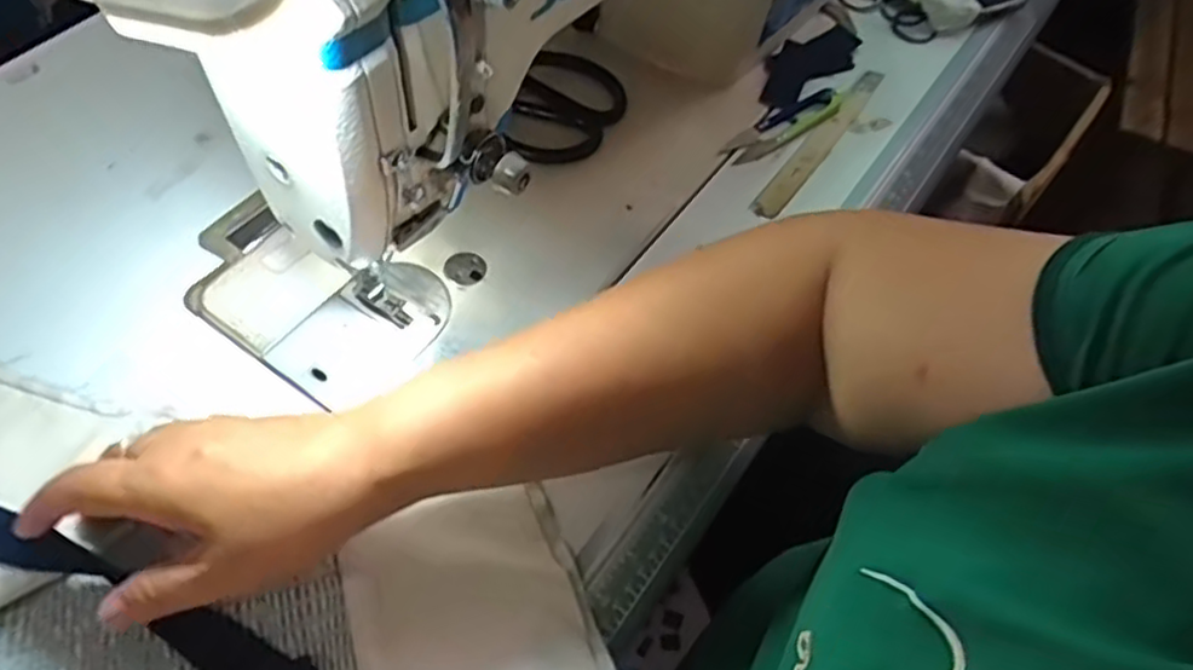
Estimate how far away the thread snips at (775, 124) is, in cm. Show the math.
Edge pixels: (721, 154), (834, 89)
True size ~ 8.7 cm
Size in the image = sqrt((834 - 721)**2 + (154 - 89)**2) = 130 px
Focal length ~ 830 px
Distance from the camera = focal length * true size / size in the image = 830 * 8.7 / 130 = 55.5 cm
